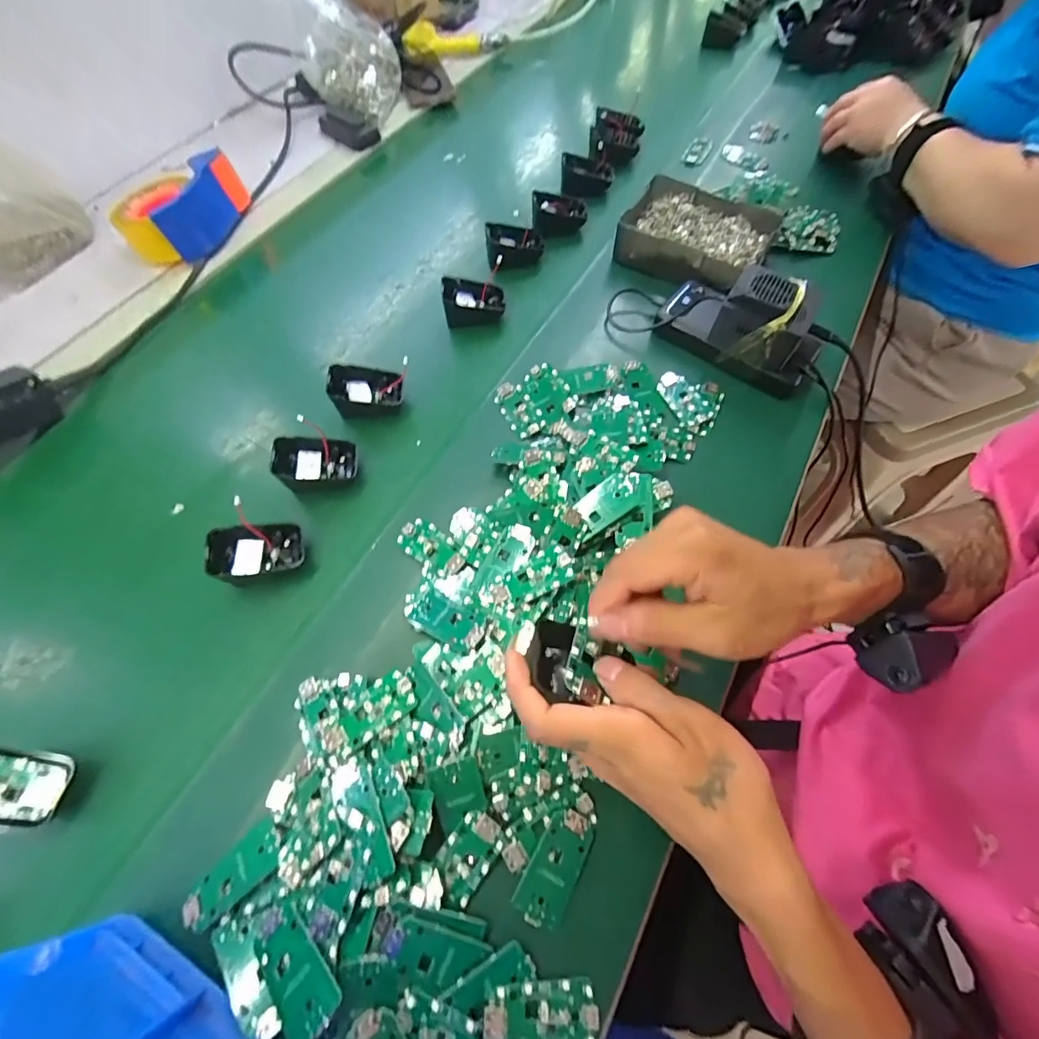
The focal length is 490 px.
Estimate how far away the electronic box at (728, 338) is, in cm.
47.1
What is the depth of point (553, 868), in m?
0.30
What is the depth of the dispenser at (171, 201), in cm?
60.7
